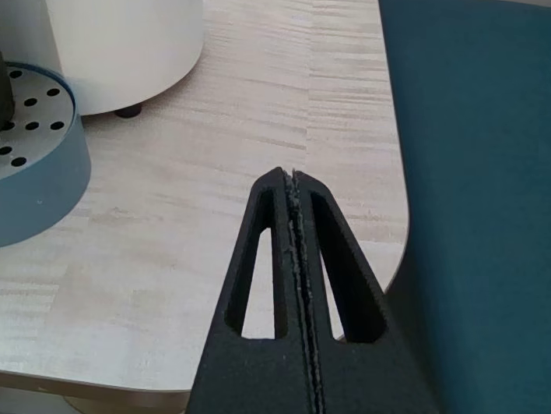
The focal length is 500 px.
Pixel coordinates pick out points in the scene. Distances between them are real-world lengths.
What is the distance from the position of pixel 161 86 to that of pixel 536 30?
3.391 ft

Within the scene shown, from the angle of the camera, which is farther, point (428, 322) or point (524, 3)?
point (524, 3)

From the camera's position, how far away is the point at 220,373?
0.07 m

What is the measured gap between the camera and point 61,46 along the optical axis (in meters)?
0.30

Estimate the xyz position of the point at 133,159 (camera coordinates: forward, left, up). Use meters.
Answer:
(0.333, 0.097, 0.032)

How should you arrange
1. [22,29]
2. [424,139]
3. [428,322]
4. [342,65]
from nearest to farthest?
[22,29], [342,65], [428,322], [424,139]

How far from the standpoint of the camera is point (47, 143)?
0.27 metres

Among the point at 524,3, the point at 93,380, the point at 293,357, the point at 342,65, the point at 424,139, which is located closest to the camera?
the point at 293,357

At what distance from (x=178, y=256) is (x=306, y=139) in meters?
0.13

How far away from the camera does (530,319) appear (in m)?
0.60

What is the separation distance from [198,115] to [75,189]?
114 mm

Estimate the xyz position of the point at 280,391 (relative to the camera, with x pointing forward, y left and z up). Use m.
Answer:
(0.071, -0.001, -0.026)

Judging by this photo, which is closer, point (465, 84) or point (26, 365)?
point (26, 365)

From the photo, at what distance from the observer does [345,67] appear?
430 mm

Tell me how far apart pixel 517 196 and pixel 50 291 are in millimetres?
683

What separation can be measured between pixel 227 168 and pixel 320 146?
6.9cm

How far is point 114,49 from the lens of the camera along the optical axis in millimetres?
317

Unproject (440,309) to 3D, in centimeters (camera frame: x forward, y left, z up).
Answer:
(59.9, -19.2, -12.0)

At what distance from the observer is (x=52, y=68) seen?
1.027 ft

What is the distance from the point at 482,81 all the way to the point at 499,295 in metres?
0.49

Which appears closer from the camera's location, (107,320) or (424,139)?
(107,320)

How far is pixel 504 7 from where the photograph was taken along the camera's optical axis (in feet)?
3.89

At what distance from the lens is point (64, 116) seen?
0.29m
